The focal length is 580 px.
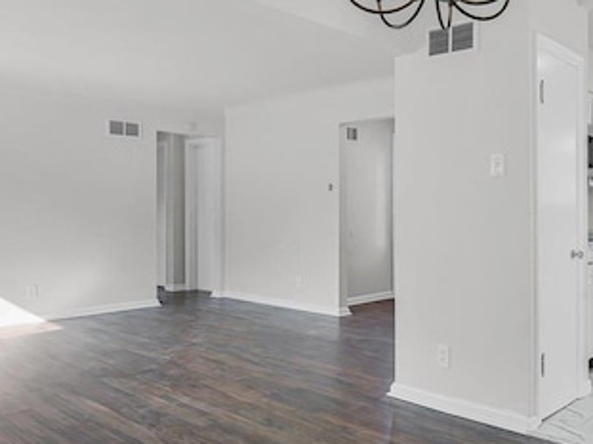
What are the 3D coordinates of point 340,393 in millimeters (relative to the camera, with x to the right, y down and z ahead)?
(292, 1106, 3689)

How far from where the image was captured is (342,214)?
6.56 m

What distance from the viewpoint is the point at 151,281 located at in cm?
747

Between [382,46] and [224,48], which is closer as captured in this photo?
[382,46]

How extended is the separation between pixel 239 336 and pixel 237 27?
2773 mm

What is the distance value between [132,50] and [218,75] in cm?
105

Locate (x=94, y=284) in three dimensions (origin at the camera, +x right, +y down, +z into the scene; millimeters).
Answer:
(-2317, 740, 7011)

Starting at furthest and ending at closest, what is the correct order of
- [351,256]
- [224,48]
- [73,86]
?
[351,256], [73,86], [224,48]

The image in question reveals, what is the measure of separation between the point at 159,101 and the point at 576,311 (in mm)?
5436

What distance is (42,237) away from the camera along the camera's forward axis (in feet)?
21.7

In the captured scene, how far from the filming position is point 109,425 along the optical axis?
327 cm

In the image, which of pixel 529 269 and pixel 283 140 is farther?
pixel 283 140

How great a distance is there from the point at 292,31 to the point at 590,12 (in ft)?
6.83

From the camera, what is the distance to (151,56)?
16.6 feet

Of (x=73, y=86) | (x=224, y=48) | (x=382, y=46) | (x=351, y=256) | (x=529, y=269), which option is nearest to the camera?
(x=529, y=269)

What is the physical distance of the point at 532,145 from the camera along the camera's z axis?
9.68 ft

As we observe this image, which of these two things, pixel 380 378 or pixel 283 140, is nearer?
pixel 380 378

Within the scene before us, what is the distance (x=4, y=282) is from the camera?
636 cm

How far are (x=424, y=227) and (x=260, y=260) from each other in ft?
14.0

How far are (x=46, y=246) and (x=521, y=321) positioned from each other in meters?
5.36

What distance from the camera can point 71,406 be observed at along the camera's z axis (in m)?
3.62

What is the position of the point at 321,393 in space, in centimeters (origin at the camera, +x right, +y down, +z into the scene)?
(17, 111, 370)

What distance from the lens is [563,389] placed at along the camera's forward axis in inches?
127
